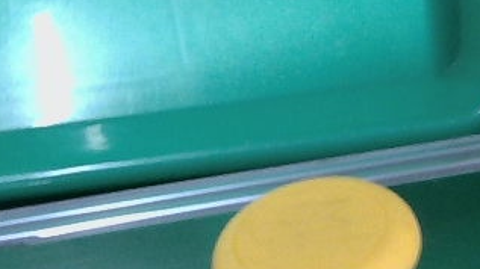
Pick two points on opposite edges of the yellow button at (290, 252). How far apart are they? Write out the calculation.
Real span ≈ 3.9 cm
Edges: (214, 252), (420, 252)
Apparent span = 420 - 214 = 206 px
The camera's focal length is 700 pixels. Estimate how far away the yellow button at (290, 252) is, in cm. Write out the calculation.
Distance = focal length * real span / apparent span = 700 * 3.9 / 206 = 13.3 cm
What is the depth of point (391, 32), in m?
0.262
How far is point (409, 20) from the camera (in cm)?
26.1
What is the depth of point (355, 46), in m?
0.264
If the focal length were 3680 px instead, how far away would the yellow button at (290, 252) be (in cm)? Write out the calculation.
Distance = focal length * real span / apparent span = 3680 * 3.9 / 206 = 69.7 cm
